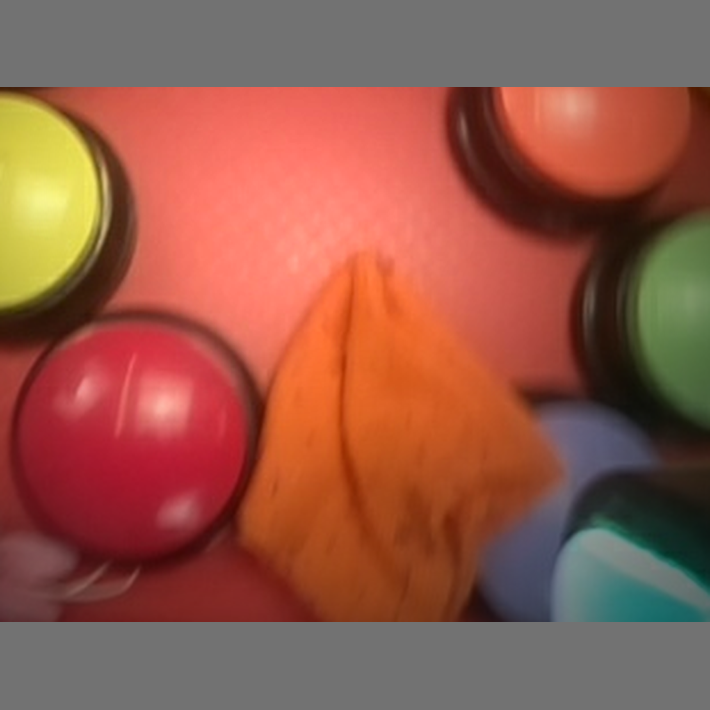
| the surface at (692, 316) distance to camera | 26 cm. |
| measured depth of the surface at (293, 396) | 25 cm. |
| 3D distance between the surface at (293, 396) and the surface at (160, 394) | 4 cm. |
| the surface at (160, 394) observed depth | 23 cm. |
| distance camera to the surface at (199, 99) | 28 cm. |
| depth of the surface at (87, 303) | 25 cm. |
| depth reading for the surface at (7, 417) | 25 cm. |
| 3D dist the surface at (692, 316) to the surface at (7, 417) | 24 cm. |
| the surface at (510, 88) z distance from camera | 26 cm. |
